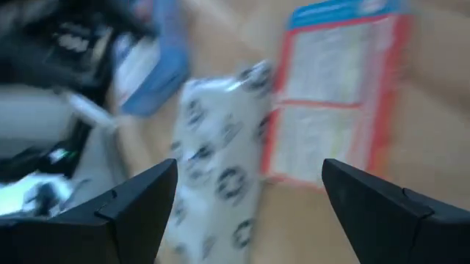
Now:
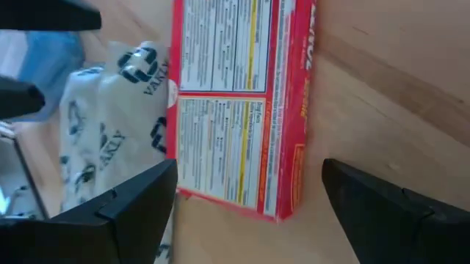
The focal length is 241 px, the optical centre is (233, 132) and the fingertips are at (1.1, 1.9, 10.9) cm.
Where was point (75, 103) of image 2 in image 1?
[196, 101]
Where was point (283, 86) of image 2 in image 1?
[375, 102]
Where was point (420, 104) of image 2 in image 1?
out of view
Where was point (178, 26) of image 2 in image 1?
[288, 52]
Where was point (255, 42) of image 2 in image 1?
[354, 68]
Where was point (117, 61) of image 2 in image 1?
[239, 76]
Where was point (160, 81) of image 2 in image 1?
[267, 91]
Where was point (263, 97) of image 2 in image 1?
[356, 108]
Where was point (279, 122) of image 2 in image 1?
[368, 128]
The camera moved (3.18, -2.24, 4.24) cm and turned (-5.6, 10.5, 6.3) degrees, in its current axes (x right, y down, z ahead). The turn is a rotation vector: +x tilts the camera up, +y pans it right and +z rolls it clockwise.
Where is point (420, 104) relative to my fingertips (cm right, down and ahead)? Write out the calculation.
Same point in image 1: out of view, so can't triangulate
Depth ~ 10.1 cm
Right of the camera ~ 8.0 cm
Down from the camera ~ -1.2 cm
From the fingertips = (right, down, depth) - fingertips = (8.0, -1.2, 10.1) - (1.1, 1.9, 10.9) = (6.9, -3.1, -0.8) cm
Between the fingers? no
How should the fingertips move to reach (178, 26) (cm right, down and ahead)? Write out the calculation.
Same point in image 1: (288, 52)
Lens distortion: small
Without the rotation = (288, 52) rotated by (5.6, -10.5, -6.3) degrees = (234, 24)
Parallax in x = 234 - 178 = 56 px
Pixels from centre = 234 - 233 = 1 px
Depth = (focal length * move right - pixels from centre * move ahead) / parallax = (241 * 3.18 - 1 * 4.24) / 56 = (766.38 - 4.24) / 56 = 762.14 / 56 = 13.6 cm
Right of the camera = (x - centre x) * depth / focal length = (178 - 233) * 13.6 / 241 = -3.1 cm
Down from the camera = (y - centre y) * depth / focal length = (26 - 132) * 13.6 / 241 = -6.0 cm
From the fingertips = (right, down, depth) - fingertips = (-3.1, -6.0, 13.6) - (1.1, 1.9, 10.9) = (-4.2, -7.9, 2.7) cm
Between the fingers? no
